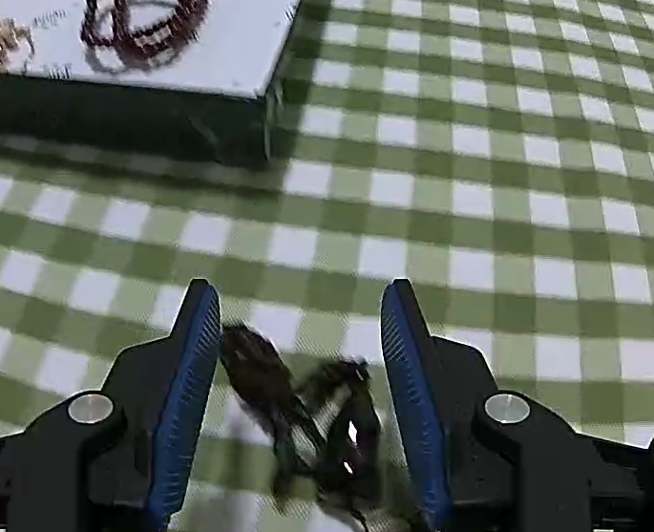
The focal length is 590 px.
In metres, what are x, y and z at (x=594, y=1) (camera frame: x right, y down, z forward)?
(0.151, -0.139, 0.277)

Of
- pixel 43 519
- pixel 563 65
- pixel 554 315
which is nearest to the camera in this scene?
pixel 43 519

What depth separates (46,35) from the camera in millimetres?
242

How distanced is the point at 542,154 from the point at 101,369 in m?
0.17

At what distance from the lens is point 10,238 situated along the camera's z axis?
18.4 cm

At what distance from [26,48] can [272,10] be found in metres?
0.12

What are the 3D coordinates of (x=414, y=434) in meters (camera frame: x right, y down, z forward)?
(0.014, 0.027, 0.091)

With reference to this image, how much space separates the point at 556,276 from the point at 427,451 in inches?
4.81

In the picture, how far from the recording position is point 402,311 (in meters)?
0.11

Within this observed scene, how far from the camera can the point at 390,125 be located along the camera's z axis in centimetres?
21.9

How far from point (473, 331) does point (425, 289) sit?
0.02 m

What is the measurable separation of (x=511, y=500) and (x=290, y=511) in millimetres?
89

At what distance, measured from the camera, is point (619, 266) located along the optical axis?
18.7cm

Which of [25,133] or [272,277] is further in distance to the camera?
[25,133]

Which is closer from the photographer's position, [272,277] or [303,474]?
[303,474]

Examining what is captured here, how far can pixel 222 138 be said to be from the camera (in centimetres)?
19.1

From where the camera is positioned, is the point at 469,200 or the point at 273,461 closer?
the point at 273,461

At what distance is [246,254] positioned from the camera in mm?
186

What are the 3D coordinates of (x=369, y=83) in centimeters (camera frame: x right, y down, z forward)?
(1.8, -7.4, 23.1)

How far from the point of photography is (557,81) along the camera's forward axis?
23.7cm

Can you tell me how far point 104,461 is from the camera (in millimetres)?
75

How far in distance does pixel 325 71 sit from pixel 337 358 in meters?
0.12

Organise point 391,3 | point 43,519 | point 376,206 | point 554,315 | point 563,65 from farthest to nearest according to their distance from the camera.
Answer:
point 391,3 → point 563,65 → point 376,206 → point 554,315 → point 43,519
